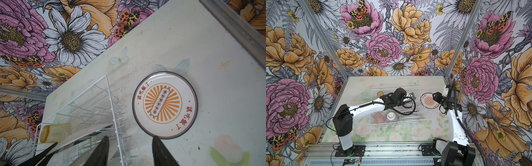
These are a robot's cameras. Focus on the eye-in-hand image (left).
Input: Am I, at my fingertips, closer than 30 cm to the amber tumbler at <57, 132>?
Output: No.
